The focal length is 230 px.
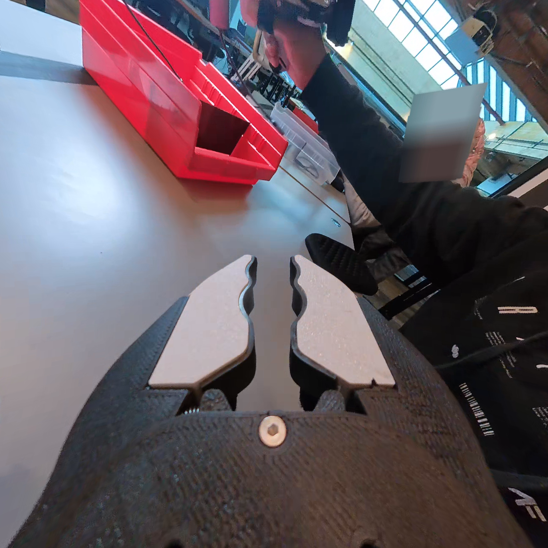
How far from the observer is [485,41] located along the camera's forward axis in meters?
3.109

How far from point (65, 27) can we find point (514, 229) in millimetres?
826

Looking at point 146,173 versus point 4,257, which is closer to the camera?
point 4,257

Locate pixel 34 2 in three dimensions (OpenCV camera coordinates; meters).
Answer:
(-1.531, -1.733, 1.470)

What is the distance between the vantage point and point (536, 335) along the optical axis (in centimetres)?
24.7

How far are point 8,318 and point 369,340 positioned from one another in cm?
19.5

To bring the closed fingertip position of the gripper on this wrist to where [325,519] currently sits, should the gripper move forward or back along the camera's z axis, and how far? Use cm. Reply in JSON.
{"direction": "back", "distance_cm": 10.5}

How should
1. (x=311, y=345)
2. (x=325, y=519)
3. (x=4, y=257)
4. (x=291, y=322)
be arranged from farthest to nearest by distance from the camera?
(x=291, y=322) > (x=4, y=257) > (x=311, y=345) > (x=325, y=519)

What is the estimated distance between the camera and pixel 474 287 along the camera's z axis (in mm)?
343

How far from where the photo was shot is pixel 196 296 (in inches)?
3.71

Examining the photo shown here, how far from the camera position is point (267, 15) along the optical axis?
29.5 centimetres

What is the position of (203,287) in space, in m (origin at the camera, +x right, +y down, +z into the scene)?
(-0.030, 0.006, 0.099)

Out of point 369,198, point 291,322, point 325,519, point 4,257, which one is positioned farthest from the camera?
point 369,198

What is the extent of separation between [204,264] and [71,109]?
0.262 meters

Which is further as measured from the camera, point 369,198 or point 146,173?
point 369,198

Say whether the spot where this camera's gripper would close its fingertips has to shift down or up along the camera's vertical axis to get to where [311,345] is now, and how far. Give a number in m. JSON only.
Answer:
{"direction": "down", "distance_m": 0.032}

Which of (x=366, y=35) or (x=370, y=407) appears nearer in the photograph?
(x=370, y=407)

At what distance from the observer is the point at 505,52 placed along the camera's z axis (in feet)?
11.234

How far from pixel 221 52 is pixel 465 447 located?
4746 millimetres

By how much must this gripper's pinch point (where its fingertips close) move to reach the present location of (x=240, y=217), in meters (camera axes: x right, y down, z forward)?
(-0.053, -0.081, 0.219)

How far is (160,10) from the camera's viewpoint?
2.515 meters

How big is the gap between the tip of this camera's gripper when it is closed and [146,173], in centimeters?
25.0

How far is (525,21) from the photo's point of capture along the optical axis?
3.132 m

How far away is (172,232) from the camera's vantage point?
0.255 metres

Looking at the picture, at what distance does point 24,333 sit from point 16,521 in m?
0.087

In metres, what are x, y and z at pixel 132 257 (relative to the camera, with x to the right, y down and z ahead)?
(-0.127, -0.015, 0.206)

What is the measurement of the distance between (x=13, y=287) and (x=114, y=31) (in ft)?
1.171
